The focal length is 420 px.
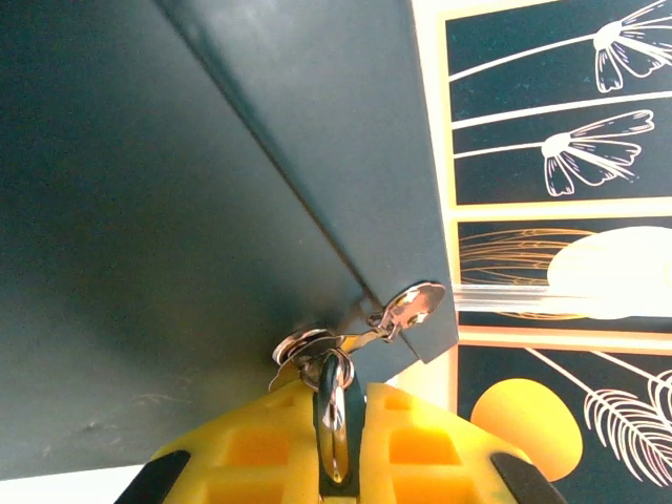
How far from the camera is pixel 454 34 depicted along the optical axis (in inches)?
18.36

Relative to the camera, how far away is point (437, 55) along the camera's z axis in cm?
48.8

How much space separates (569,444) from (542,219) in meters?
0.385

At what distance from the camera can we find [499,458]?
0.062 metres

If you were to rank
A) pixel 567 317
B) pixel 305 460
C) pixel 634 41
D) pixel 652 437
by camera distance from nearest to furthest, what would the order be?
pixel 305 460 < pixel 634 41 < pixel 652 437 < pixel 567 317

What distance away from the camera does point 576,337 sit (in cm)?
79.5

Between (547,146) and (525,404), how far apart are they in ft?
1.528

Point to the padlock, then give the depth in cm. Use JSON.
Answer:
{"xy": [334, 433], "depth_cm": 6.8}

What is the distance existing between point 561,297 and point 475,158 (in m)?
0.406

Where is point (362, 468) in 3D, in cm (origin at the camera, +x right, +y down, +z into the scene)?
(0.4, 3.1, 6.0)

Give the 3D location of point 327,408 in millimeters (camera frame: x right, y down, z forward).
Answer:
(-1, 27, 71)

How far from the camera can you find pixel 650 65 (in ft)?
1.501

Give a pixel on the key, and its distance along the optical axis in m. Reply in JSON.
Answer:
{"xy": [412, 305], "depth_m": 0.099}

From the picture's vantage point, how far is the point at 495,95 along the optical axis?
1.702 ft

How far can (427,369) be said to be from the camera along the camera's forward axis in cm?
83.0

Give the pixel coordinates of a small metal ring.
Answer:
(299, 342)

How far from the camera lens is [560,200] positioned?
642 millimetres

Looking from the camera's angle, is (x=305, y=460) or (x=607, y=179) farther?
(x=607, y=179)

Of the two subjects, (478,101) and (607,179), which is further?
(607,179)

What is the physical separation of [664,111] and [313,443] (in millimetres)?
623
